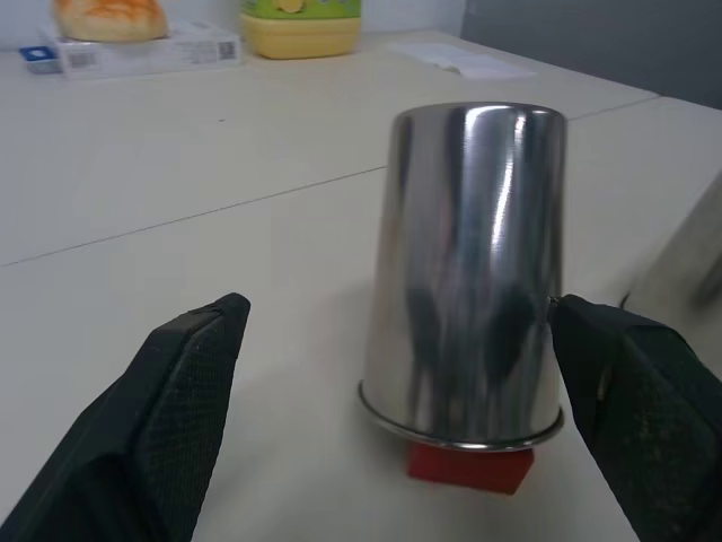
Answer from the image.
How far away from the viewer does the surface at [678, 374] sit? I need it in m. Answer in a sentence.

The distance from the camera to the surface at [678, 374] is 0.063m.

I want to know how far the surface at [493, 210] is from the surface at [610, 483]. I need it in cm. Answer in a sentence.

The actual distance between the surface at [493, 210] and the surface at [610, 483] is close to 6.2cm.

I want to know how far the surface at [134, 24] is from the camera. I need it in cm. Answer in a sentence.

Relative to the camera, the surface at [134, 24] sits at a depth of 40.7cm.

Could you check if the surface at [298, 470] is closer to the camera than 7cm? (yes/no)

No

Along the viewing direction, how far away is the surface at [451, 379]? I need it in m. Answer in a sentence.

Measured from the camera, the surface at [451, 379] is 0.108m away.

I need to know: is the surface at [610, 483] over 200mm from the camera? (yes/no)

No

